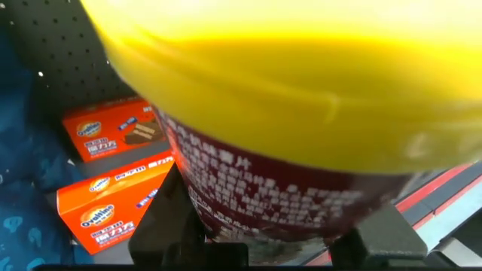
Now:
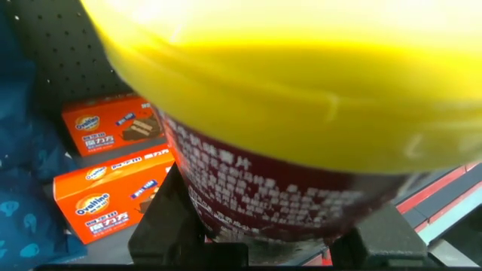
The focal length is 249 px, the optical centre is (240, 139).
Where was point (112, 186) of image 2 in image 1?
[117, 197]
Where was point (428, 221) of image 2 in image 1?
[434, 213]
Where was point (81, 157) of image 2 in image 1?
[84, 163]
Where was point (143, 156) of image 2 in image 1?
[147, 165]
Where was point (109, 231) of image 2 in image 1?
[115, 241]
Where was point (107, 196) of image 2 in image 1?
[112, 207]
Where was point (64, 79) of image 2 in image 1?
[63, 85]
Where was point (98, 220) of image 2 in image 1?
[103, 231]
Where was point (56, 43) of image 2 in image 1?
[53, 48]
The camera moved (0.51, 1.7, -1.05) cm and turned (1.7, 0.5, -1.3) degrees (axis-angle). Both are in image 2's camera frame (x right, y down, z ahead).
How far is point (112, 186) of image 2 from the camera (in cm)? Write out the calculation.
In image 1: (117, 197)
Lens distortion: small
Without the rotation = (117, 197) rotated by (-1.7, -0.5, 1.3) degrees = (112, 202)
Parallax in y = 202 − 186 = 16 px
Pixels from centre = 202 − 139 = 63 px
Depth = (focal length × move down − pixels from centre × move ahead) ÷ parallax = (249 × 1.7 − 63 × (-1.05)) ÷ 16 = (423.3 − (-66.15)) ÷ 16 = 489.45 ÷ 16 = 30.6 cm
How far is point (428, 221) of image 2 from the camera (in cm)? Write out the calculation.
In image 1: (434, 213)
Lens distortion: small
Without the rotation = (434, 213) rotated by (-1.7, -0.5, 1.3) degrees = (431, 225)
Parallax in y = 225 − 221 = 4 px, too small to triangulate
Depth by eye ≈ 121.4 cm
